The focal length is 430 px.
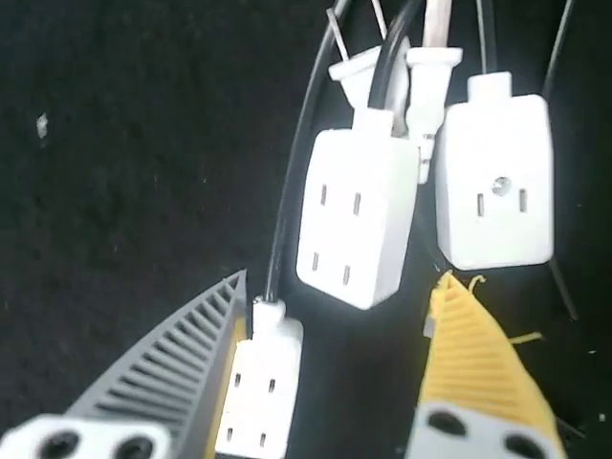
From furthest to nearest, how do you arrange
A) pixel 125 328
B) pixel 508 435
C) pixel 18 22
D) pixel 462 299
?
pixel 125 328 > pixel 18 22 > pixel 462 299 > pixel 508 435

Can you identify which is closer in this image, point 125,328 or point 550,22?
point 550,22

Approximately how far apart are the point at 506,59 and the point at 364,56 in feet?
0.16

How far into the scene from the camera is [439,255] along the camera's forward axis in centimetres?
14.7

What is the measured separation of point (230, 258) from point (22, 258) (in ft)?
0.26

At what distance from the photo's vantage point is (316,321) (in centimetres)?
15.9

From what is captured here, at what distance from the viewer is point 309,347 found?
16.2 centimetres

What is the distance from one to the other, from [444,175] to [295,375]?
0.08m

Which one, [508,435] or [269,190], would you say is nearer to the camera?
[508,435]

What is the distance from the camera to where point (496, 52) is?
134mm

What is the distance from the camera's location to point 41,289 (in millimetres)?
166

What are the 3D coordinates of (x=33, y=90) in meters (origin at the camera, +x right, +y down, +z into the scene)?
(-0.088, -0.045, 0.147)

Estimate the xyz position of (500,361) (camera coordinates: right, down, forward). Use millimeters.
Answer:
(44, 29, 93)

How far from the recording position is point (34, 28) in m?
0.14

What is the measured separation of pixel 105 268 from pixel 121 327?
24 millimetres

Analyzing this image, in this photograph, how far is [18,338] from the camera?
17.3cm

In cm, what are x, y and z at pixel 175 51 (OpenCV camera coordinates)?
(-3.9, -5.6, 14.1)

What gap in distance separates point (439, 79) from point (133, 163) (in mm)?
101

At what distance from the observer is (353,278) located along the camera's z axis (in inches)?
4.90

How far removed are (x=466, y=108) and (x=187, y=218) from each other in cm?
9.6

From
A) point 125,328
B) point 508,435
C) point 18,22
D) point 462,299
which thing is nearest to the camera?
point 508,435

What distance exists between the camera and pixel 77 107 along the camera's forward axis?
0.15 meters
